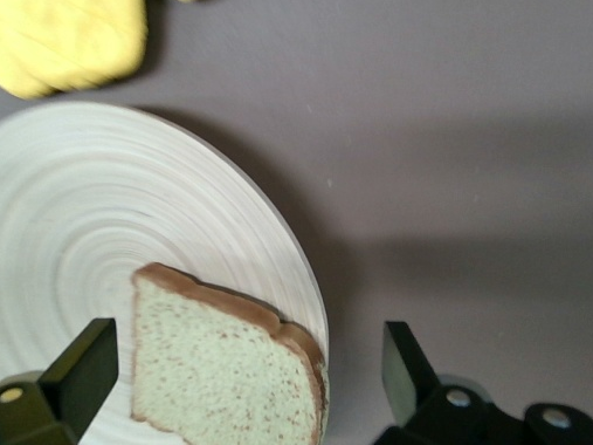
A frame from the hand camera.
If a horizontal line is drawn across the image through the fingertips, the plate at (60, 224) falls above it.
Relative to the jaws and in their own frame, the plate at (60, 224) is 14 centimetres to the left, 0 centimetres up and 15 centimetres forward.
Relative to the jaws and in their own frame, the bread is 2 centimetres to the left, 7 centimetres down and 9 centimetres forward.
